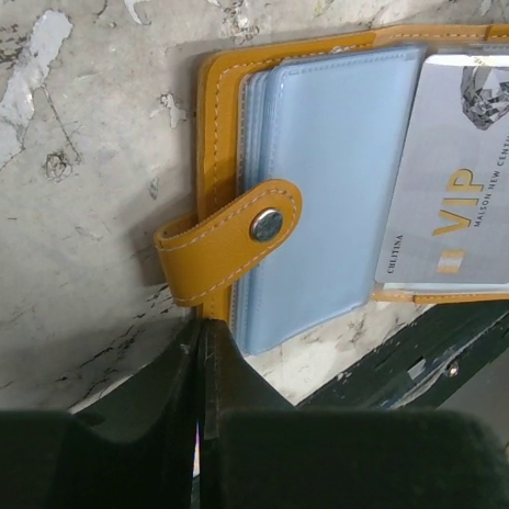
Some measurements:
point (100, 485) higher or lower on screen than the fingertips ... lower
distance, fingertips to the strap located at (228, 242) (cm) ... 4.1
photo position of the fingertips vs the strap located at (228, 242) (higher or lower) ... lower
